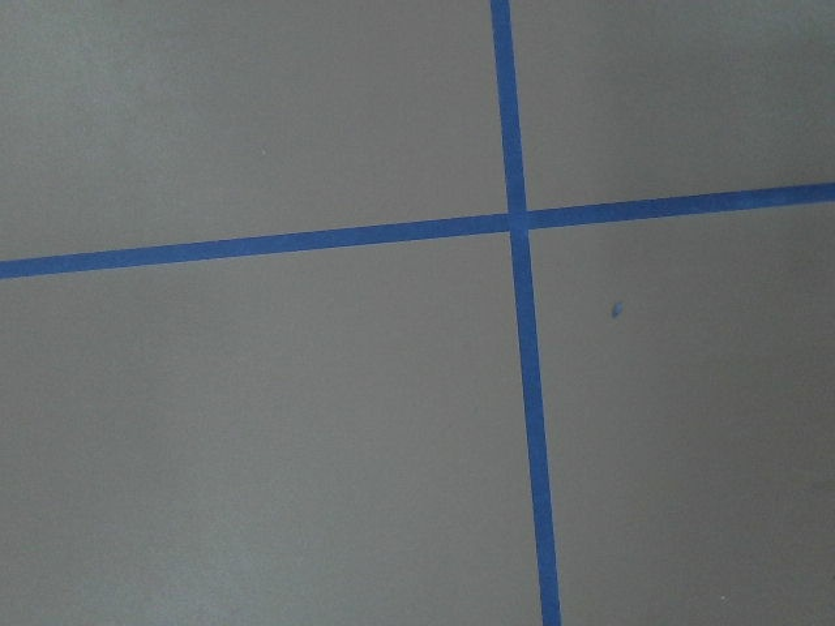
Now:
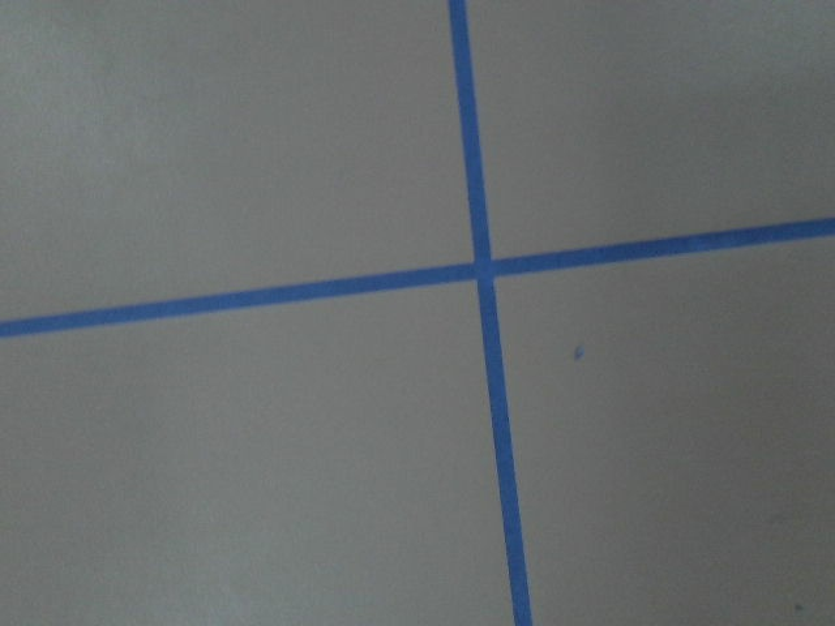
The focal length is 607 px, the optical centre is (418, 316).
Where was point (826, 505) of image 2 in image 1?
out of view
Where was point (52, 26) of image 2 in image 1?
out of view
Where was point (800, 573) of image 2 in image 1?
out of view
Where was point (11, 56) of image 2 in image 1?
out of view
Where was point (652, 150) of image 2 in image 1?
out of view
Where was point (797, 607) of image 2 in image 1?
out of view
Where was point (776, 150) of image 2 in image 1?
out of view
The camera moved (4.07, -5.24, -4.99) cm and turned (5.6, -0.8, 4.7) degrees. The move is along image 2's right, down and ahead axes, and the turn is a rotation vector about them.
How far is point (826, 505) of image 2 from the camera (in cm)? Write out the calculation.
In image 1: out of view, so can't triangulate
Estimated depth ≈ 34.2 cm
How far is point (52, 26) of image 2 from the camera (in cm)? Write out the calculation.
In image 1: out of view, so can't triangulate
Estimated depth ≈ 37.3 cm
